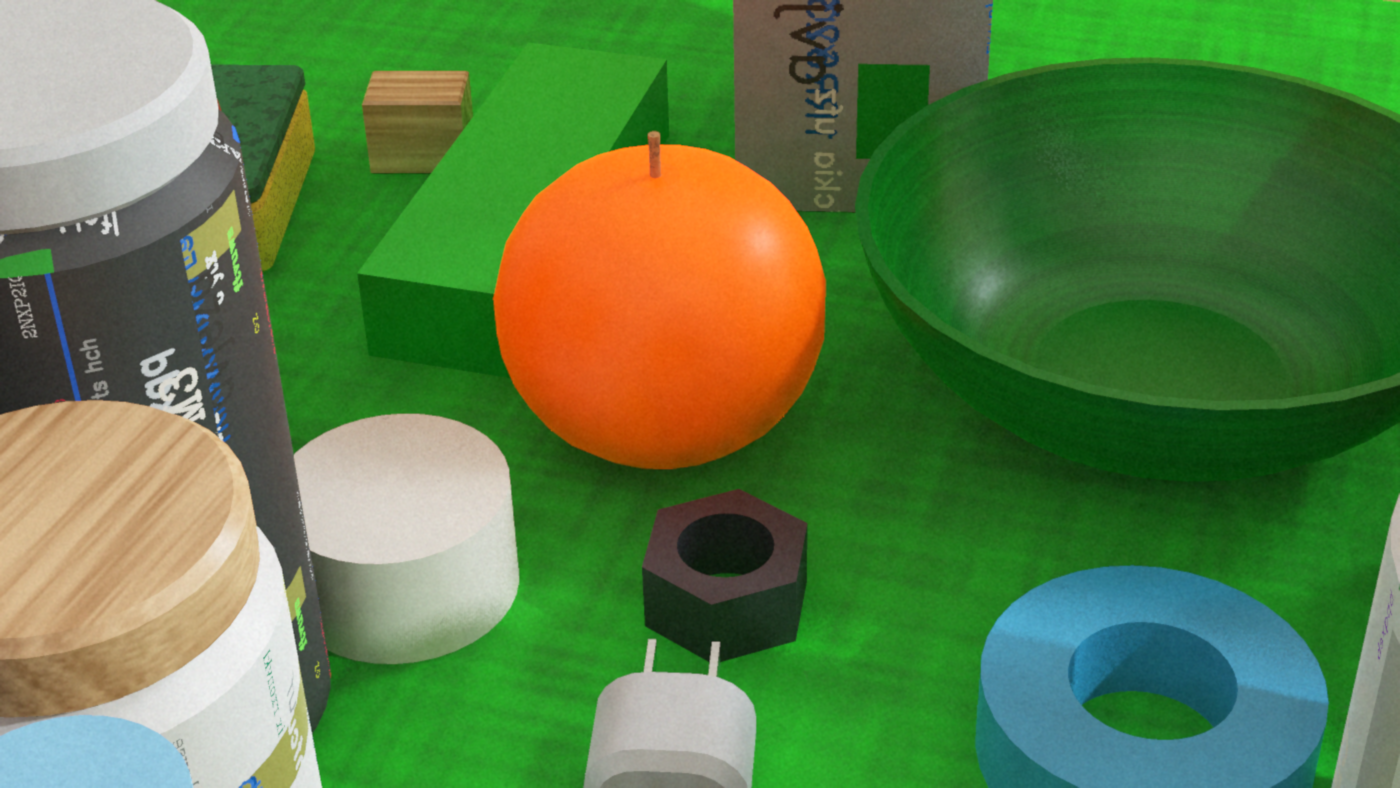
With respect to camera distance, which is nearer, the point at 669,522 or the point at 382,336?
the point at 669,522

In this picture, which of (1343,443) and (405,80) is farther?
(405,80)

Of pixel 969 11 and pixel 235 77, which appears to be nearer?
pixel 969 11

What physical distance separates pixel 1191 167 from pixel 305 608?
263 mm

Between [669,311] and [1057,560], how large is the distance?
0.332 ft

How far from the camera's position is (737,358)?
1.510 ft

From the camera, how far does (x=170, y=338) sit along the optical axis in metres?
0.35

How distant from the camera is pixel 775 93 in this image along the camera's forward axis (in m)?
0.56

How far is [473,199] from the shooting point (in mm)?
548

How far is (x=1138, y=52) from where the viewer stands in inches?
25.74

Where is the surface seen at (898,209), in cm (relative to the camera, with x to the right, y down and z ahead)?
(4.8, -4.4, 52.0)

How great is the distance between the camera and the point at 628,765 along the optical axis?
39.5 cm

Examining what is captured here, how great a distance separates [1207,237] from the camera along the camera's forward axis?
0.55 metres

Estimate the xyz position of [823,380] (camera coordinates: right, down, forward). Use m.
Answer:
(0.030, -0.003, 0.525)

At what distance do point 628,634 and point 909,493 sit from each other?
0.252 feet

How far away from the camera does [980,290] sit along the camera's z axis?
21.06 inches

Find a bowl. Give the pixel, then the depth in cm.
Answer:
(1150,261), 55.0 cm

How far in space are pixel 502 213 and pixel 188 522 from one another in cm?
24.0
